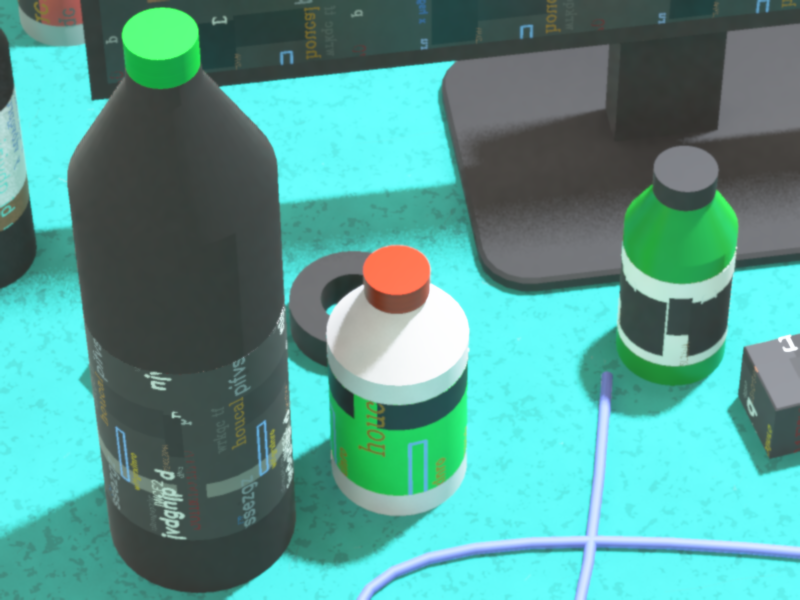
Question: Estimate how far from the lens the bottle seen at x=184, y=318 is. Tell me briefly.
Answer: Roughly 1.28 meters.

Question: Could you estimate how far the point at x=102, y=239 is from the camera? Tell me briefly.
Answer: The depth is 1.26 meters.

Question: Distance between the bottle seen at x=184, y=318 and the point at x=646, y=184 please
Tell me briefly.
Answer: 0.38 meters or so.

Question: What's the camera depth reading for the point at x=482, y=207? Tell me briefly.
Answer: I'd estimate 1.57 meters.

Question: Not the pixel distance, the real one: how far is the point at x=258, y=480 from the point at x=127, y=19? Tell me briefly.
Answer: Approximately 0.25 meters.

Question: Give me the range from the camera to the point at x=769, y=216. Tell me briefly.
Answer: The point at x=769, y=216 sits about 1.57 meters away.

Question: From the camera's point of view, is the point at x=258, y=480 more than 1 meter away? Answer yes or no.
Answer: Yes.

